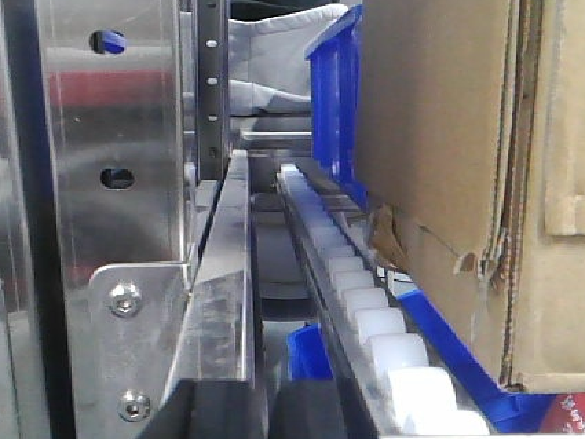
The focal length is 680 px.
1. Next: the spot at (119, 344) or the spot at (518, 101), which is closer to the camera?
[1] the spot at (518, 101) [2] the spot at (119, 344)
1
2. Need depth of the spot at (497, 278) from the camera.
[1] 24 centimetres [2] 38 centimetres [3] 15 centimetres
1
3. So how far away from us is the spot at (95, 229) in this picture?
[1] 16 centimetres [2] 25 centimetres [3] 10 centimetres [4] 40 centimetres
2
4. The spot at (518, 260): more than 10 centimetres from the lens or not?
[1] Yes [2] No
1
